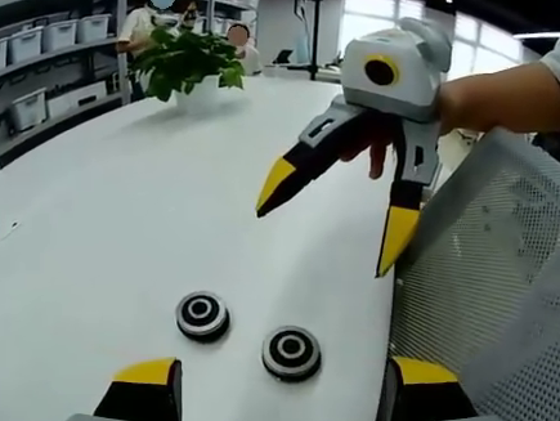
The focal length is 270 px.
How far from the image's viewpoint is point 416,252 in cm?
29.2

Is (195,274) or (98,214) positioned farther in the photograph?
(98,214)

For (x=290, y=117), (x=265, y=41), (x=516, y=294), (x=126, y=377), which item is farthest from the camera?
(x=265, y=41)

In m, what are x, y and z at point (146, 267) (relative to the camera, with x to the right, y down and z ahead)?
(-0.143, 0.057, 0.261)

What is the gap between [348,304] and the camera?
23.2 cm

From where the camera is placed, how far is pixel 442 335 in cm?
18.9

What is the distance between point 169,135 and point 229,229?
0.438m

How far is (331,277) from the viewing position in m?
0.260

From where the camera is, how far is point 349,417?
144 millimetres

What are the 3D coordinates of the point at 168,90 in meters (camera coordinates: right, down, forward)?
(-0.342, -0.370, 0.726)

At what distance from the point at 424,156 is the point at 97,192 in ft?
1.562

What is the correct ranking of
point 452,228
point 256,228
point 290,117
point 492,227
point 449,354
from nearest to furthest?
point 449,354 → point 492,227 → point 452,228 → point 256,228 → point 290,117

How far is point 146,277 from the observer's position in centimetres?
24.9

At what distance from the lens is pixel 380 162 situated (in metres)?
0.256

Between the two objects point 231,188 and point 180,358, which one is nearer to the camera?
point 180,358

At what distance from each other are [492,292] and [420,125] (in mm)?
150

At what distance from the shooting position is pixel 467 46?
11.322ft

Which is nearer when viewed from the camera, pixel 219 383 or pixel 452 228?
pixel 219 383

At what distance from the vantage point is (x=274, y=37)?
4286mm

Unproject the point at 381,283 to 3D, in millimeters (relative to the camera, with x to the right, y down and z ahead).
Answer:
(102, 73, 253)

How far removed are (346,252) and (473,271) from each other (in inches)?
5.41

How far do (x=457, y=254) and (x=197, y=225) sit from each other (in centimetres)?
29.5

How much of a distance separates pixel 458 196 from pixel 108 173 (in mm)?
577
